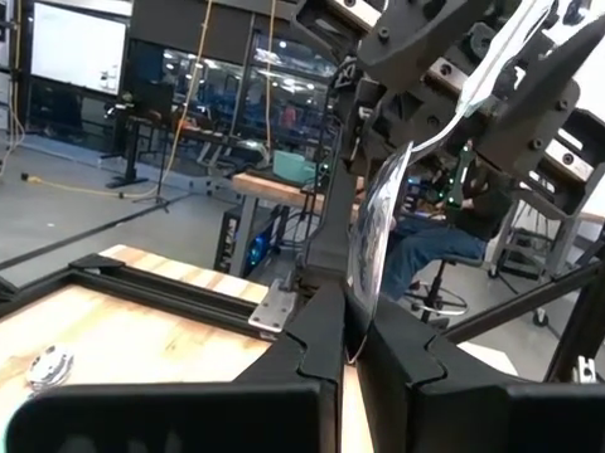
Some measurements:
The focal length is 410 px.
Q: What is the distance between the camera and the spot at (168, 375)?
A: 47.4 centimeters from the camera.
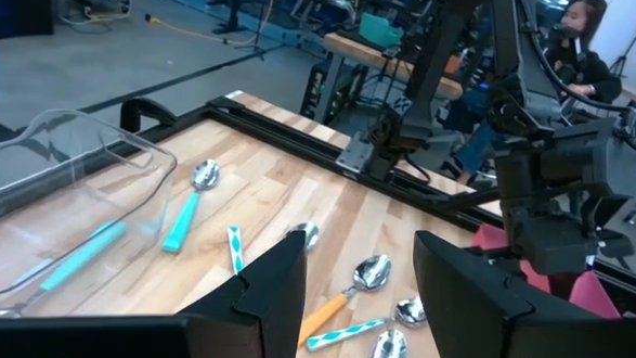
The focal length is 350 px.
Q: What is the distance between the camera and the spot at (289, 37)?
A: 458.9 centimeters from the camera.
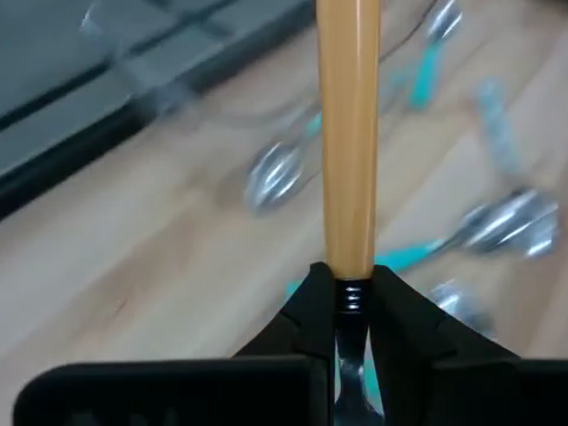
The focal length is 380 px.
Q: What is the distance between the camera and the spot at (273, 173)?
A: 32.9 centimeters from the camera.
